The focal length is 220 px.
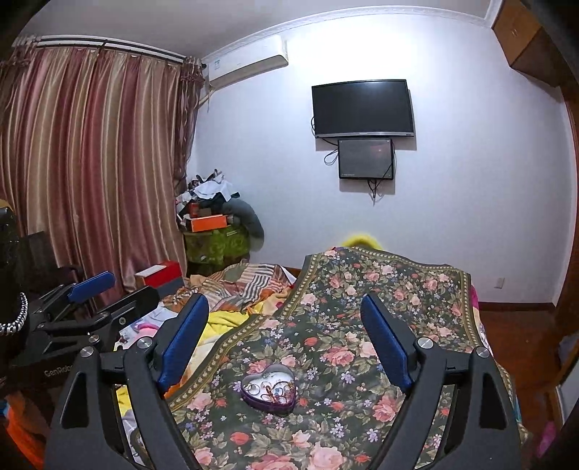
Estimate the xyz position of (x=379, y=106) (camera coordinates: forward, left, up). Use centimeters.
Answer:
(126.4, -68.7, 93.3)

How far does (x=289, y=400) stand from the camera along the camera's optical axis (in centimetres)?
30.5

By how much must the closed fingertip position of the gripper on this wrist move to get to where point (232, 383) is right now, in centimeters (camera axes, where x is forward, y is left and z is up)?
(23.3, 9.8, -24.3)

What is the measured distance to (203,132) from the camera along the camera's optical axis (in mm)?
2114

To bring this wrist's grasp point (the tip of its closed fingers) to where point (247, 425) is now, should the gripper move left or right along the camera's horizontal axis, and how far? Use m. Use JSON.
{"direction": "left", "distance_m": 0.056}

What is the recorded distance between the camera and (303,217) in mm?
1826

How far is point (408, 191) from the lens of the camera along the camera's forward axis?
138.7 centimetres

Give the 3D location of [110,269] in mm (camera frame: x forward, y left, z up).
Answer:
(1358, 1334, -232)

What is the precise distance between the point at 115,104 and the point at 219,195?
4.288ft

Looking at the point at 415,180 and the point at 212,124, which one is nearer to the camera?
the point at 415,180

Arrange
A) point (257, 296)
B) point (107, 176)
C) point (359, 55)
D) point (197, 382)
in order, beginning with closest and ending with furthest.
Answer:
point (197, 382)
point (257, 296)
point (359, 55)
point (107, 176)

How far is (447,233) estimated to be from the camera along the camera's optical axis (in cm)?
130.6

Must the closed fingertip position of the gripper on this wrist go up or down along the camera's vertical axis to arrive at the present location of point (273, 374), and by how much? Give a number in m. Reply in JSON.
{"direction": "down", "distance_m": 0.225}

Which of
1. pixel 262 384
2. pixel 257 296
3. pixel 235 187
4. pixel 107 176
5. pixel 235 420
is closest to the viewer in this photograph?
pixel 235 420

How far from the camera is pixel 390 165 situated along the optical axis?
133.9 cm

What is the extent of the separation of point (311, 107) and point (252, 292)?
4.756ft

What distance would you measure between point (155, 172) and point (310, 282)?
1700 mm

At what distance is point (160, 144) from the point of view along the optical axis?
5.667 feet

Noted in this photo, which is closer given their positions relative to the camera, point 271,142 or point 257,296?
point 257,296

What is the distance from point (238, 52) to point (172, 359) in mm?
2414

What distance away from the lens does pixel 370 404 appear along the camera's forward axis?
0.302 meters

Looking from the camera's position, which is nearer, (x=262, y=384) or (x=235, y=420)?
(x=235, y=420)

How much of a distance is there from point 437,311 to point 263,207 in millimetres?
1615

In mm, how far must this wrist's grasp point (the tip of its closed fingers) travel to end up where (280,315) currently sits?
629

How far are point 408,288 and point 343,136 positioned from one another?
1176 millimetres

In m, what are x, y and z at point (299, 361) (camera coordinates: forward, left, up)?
(0.423, -0.037, -0.259)

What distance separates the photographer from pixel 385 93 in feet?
3.972
